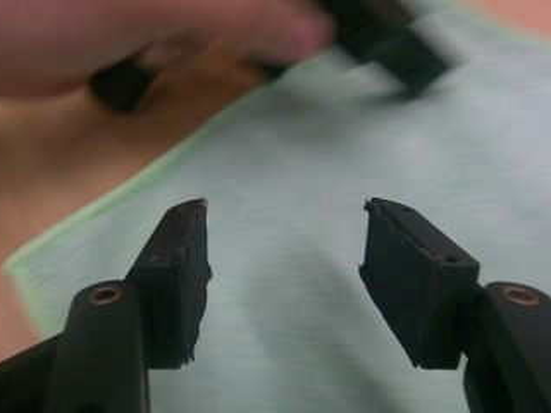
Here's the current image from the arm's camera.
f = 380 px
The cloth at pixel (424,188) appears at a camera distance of 6.0 inches.
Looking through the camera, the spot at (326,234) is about 5.6 inches away.
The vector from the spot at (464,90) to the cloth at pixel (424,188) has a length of 2.5 inches.
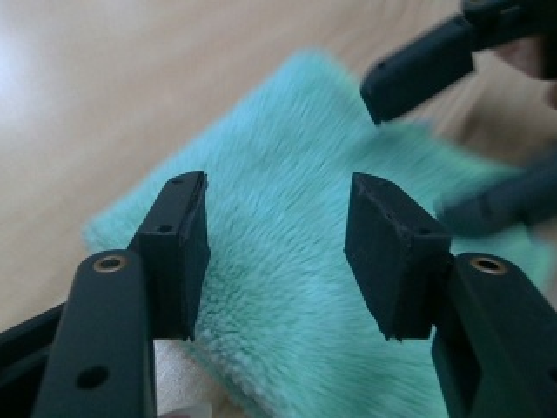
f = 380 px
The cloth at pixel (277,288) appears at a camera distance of 5.2 inches.
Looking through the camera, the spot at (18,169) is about 5.9 inches away.
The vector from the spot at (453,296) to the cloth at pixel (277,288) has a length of 2.8 inches.
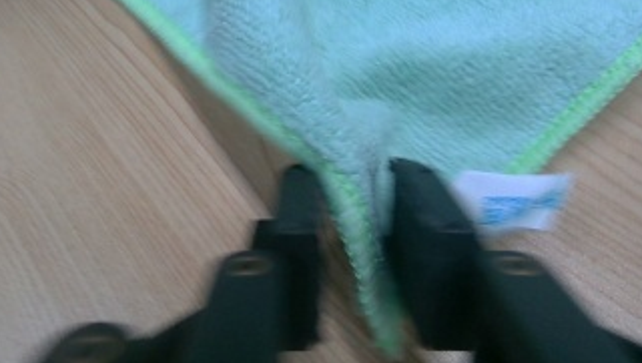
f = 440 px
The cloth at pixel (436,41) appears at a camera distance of 4.7 inches.
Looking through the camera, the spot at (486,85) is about 4.4 inches away.
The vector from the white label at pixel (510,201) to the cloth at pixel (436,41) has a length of 2.0 inches.
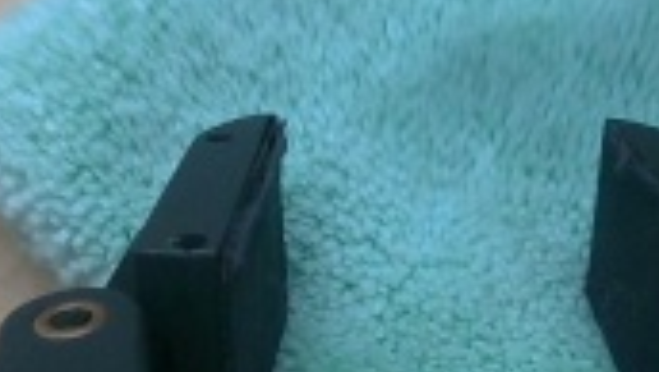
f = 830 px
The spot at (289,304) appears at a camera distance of 3.8 inches.
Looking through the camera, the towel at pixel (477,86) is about 4.6 inches away.
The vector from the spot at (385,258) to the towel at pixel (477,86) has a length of 1.2 inches.
